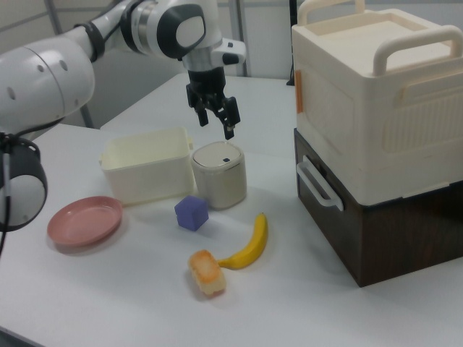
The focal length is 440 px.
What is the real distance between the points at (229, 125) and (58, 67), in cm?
40.5
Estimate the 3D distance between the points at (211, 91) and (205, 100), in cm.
5.3
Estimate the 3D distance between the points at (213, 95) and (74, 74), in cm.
35.8
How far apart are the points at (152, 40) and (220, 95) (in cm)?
21.1
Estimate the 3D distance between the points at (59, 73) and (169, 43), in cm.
22.0
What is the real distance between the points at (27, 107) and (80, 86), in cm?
8.2
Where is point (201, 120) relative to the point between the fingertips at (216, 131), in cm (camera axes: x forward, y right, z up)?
1.4, -3.6, 2.7
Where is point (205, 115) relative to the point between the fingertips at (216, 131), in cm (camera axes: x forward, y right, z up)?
1.7, -2.6, 3.9
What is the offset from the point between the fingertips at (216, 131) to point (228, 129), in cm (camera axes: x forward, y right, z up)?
-5.8, 2.8, -0.1
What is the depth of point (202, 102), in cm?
96.0
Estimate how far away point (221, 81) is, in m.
0.905
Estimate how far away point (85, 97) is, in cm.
63.9
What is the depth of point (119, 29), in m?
0.787
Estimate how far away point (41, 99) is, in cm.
57.8
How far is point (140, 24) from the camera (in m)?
0.754
